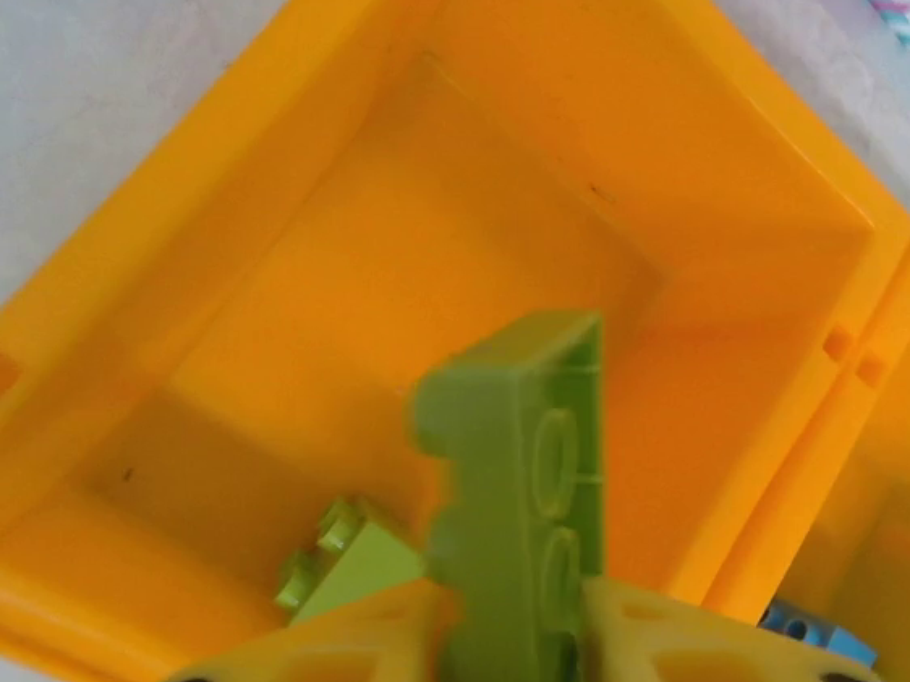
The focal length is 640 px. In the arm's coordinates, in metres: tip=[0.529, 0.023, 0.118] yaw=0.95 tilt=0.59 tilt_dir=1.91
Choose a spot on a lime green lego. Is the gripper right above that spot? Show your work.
Lime green lego: at (518, 517)
Going straight down, the gripper lands at: (514, 612)
Error right in the picture ≈ -0.009 m
Error up in the picture ≈ 0.019 m
Picture right, in the arm's axes = (cos(yaw), sin(yaw)) = (cos(0.95), sin(0.95)) = (0.582, 0.813)
Picture up, in the arm's axes = (-sin(yaw), cos(yaw)) = (-0.813, 0.582)
Move = error right × picture right + error up × picture up = -0.009 × (0.582, 0.813) + 0.019 × (-0.813, 0.582) = (-0.021, 0.004) m
Goal = tip + move = (0.529, 0.023) + (-0.021, 0.004) = (0.508, 0.027) m
Length of the move = √((-0.021)² + 0.004²) = 0.021 m
Lined up (within 0.02 m)? 0.021 ≥ 0.02, so no
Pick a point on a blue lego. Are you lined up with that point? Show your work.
Blue lego: at (802, 627)
Going straight down, the gripper lands at: (514, 612)
Error right in the picture ≈ 0.120 m
Error up in the picture ≈ -0.042 m
Picture right, in the arm's axes = (cos(yaw), sin(yaw)) = (cos(0.95), sin(0.95)) = (0.582, 0.813)
Picture up, in the arm's axes = (-sin(yaw), cos(yaw)) = (-0.813, 0.582)
Move = error right × picture right + error up × picture up = 0.120 × (0.582, 0.813) + (-0.042) × (-0.813, 0.582) = (0.104, 0.073) m
Goal = tip + move = (0.529, 0.023) + (0.104, 0.073) = (0.633, 0.096) m
Length of the move = √(0.104² + 0.073²) = 0.127 m
Lined up (within 0.02 m)? 0.127 ≥ 0.02, so no
